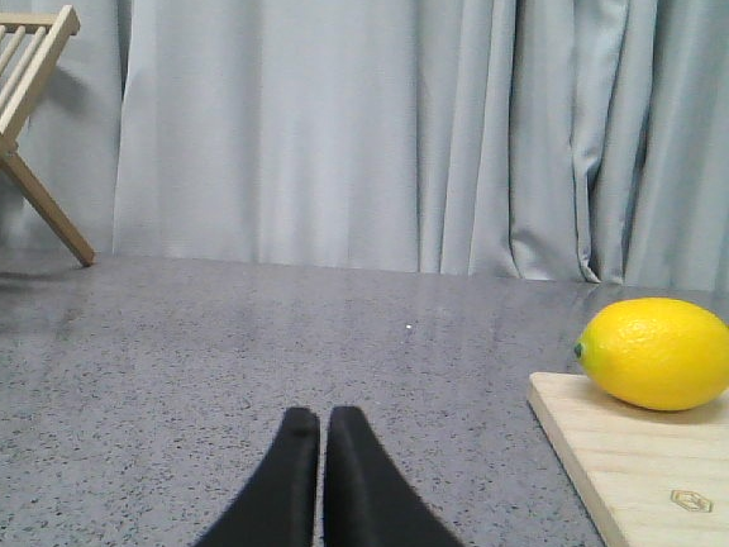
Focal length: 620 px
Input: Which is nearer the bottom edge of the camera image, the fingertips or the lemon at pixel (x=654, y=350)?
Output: The fingertips
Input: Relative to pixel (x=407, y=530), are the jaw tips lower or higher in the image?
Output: Higher
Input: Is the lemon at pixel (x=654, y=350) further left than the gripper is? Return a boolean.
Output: False
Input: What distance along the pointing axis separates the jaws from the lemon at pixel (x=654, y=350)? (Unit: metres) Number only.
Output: 0.206
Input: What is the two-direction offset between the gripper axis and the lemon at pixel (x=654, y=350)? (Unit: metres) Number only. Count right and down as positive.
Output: (0.182, 0.087)
